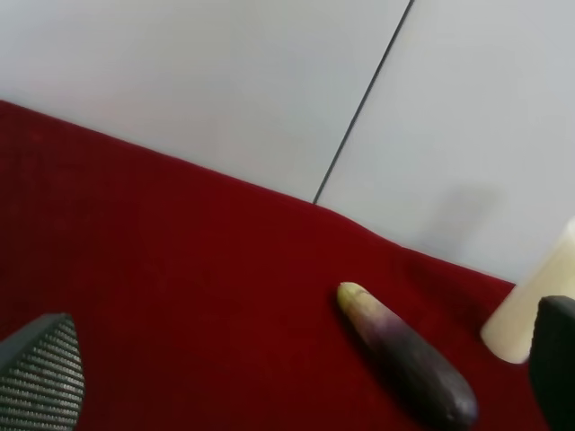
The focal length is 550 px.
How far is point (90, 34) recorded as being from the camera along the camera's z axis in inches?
20.18

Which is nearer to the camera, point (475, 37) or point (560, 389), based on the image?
point (560, 389)

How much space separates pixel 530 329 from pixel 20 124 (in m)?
0.519

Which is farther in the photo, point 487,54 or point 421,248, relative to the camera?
point 421,248

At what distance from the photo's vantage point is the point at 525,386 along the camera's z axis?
0.516 meters

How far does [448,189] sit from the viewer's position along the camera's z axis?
1.956ft

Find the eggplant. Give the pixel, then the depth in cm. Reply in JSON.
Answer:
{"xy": [409, 359], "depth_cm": 43.9}

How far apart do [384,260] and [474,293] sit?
4.18 inches

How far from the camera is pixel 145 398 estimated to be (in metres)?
0.376

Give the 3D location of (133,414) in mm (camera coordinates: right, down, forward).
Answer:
(-104, 131, 365)

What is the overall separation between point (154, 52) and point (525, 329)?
0.430 metres

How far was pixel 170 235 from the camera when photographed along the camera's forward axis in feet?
1.629

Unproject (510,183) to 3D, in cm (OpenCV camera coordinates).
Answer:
(23.4, -3.5, 58.7)

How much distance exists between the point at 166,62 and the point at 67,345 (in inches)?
17.81

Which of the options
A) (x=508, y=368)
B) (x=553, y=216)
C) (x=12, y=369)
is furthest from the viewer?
(x=553, y=216)

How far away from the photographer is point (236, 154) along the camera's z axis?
58.5 centimetres

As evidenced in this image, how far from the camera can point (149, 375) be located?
38.9 centimetres

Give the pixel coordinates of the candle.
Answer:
(529, 315)

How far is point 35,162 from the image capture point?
0.505 metres
